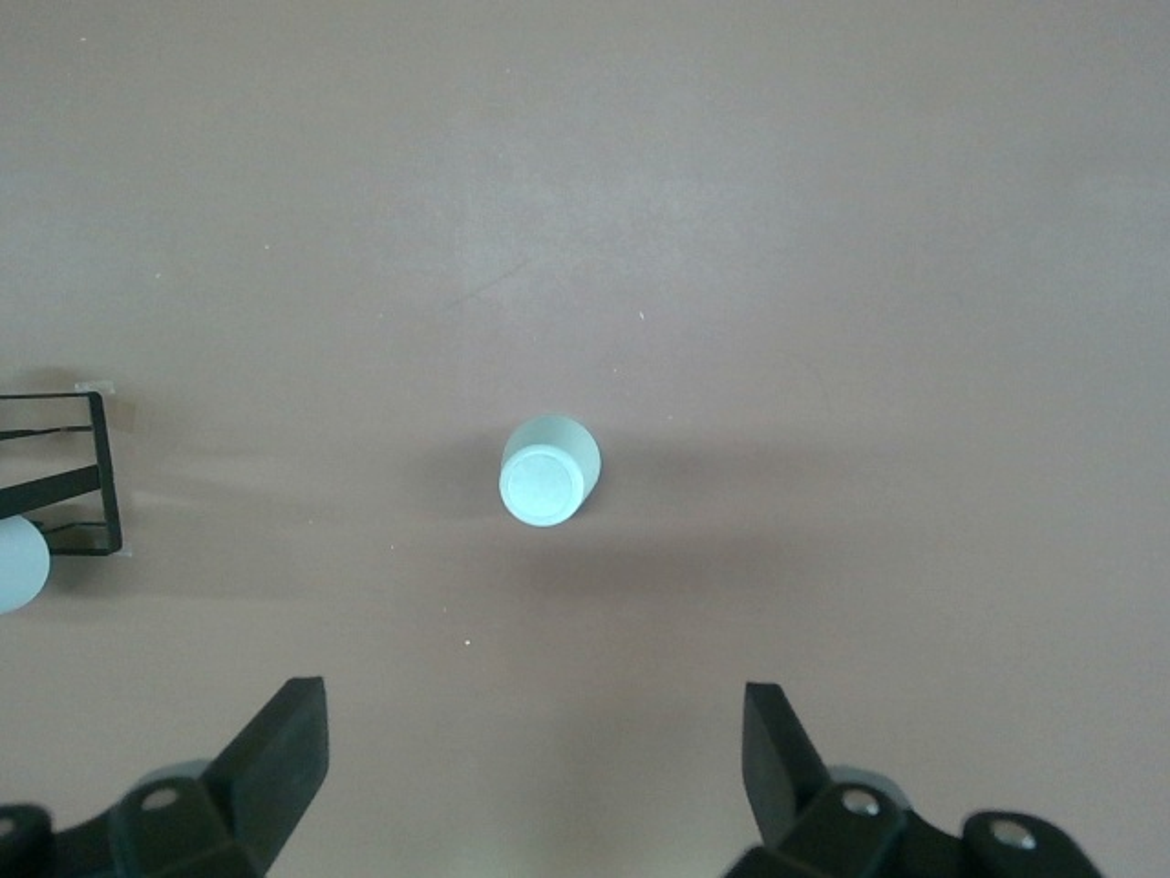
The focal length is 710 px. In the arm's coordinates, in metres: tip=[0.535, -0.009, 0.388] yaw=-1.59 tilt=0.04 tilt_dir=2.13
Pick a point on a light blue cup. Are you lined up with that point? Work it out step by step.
Light blue cup: pixel (551, 474)
Where the gripper would land: (587, 459)
Error right in the image ≈ -0.023 m
Error up in the image ≈ -0.004 m
Image right, in the arm's axes = (cos(yaw), sin(yaw)) = (cos(-1.59), sin(-1.59)) = (-0.019, -1.000)
Image up, in the arm's axes = (-sin(yaw), cos(yaw)) = (1.000, -0.019)
Move = error right × image right + error up × image up = -0.023 × (-0.019, -1.000) + (-0.004) × (1.000, -0.019) = (-0.004, 0.023) m
Target = tip + move = (0.535, -0.009) + (-0.004, 0.023) = (0.531, 0.014) m
Length of the move = √((-0.004)² + 0.023²) = 0.023 m
Lined up (within 0.02 m)? 0.023 ≥ 0.02, so no
